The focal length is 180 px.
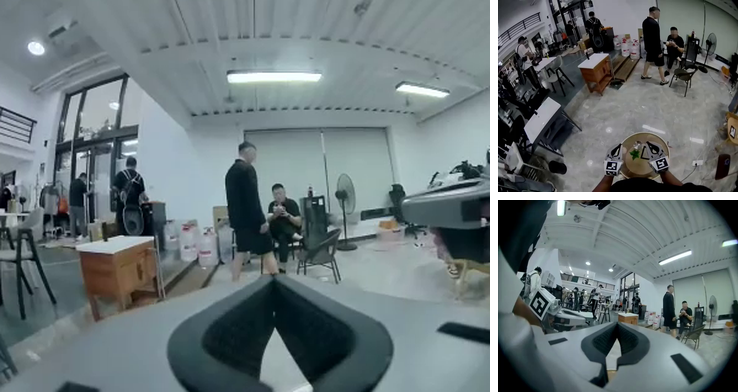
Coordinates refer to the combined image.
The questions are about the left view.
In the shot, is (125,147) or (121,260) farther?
(125,147)

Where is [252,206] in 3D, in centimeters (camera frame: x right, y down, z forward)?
(7.7, 10.4, 182.9)

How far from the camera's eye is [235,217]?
1884 millimetres

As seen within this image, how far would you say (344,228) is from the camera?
3182mm

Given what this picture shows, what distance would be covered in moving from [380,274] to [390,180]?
2.62 metres

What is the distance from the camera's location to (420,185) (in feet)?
10.43

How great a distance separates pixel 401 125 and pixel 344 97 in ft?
5.95

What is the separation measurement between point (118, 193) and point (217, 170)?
1.82 m

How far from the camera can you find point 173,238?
324.4cm

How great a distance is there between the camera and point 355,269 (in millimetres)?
2191

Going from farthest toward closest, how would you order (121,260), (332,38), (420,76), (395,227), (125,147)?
(125,147)
(395,227)
(420,76)
(332,38)
(121,260)

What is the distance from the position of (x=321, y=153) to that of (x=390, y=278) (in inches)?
105.82

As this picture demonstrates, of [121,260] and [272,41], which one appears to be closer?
[121,260]

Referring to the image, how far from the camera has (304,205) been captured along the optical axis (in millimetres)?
3150

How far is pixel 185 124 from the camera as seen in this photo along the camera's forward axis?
3530 mm

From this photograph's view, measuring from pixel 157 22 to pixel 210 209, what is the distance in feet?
10.11

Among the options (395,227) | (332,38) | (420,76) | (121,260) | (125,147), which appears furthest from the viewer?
(125,147)

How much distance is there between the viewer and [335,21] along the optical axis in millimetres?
1308

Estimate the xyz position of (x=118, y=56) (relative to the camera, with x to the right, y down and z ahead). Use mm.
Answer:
(-1411, -1439, 1505)

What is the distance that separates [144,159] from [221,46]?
3.01 meters

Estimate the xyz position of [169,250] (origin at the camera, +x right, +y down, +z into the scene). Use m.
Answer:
(-1.340, 0.974, 3.198)

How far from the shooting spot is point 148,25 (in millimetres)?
1382

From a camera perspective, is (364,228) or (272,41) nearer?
(272,41)
